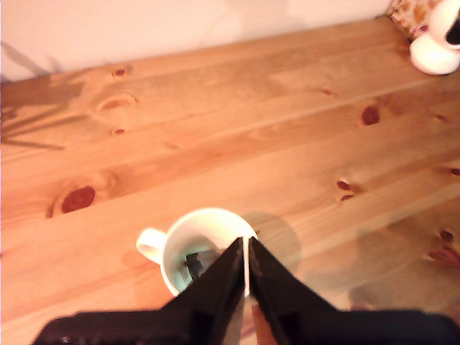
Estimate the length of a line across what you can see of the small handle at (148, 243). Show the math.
True span ~ 2.4 cm
Opposite edges: (137, 240), (163, 248)
Span in pixels = sqrt((163 - 137)**2 + (248 - 240)**2) = 27 px
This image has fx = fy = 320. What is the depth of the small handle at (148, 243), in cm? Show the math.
Distance from the camera = focal length * true span / span in pixels = 320 * 2.4 / 27 = 28.4 cm
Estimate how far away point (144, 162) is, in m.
0.400
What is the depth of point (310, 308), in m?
0.075
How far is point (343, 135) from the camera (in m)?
0.455
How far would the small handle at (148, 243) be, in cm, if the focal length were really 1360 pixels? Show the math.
Distance from the camera = focal length * true span / span in pixels = 1360 * 2.4 / 27 = 120.9 cm
